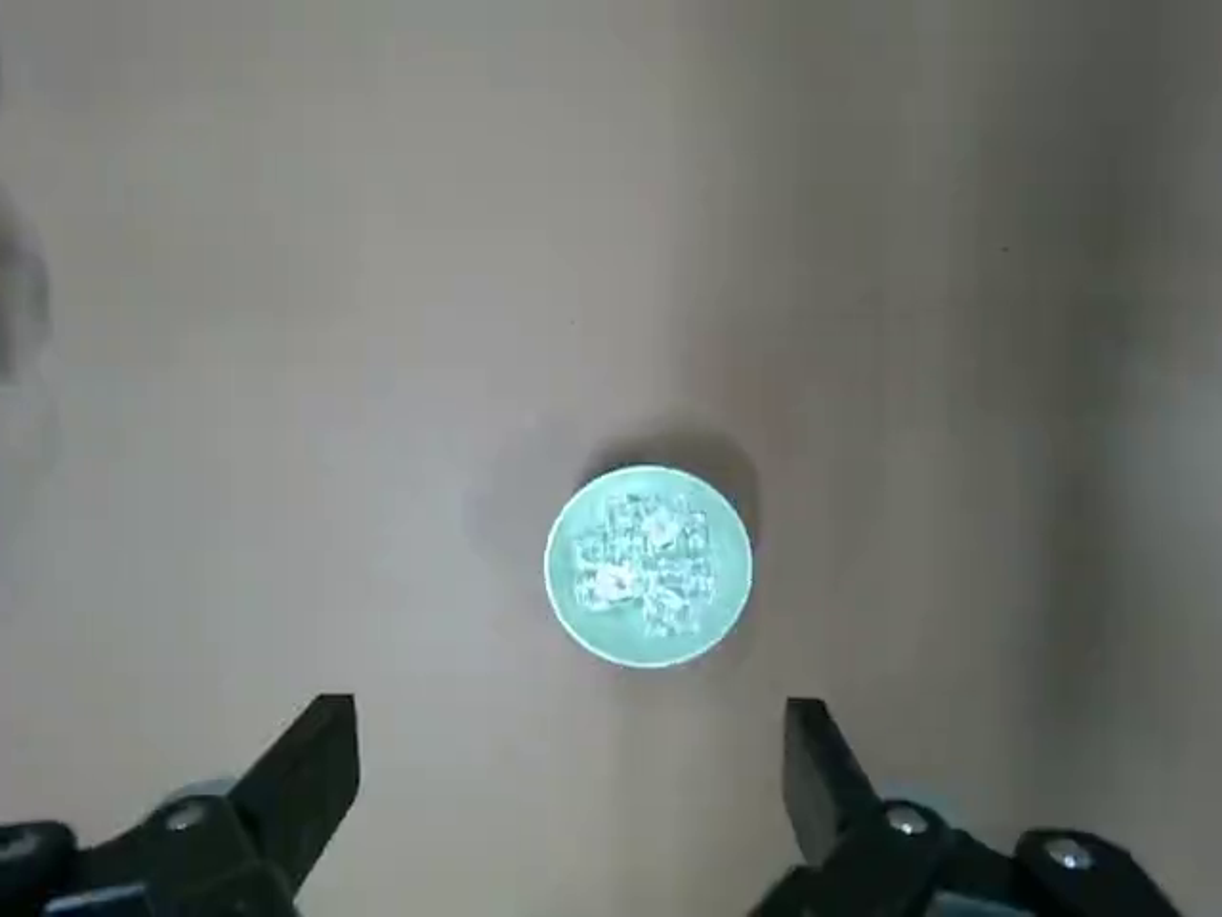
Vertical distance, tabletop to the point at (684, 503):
1.8 centimetres
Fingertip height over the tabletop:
36.9 centimetres
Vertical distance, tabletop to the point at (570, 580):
2.4 centimetres
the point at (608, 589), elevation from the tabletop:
2.1 centimetres
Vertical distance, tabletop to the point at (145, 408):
0.0 centimetres
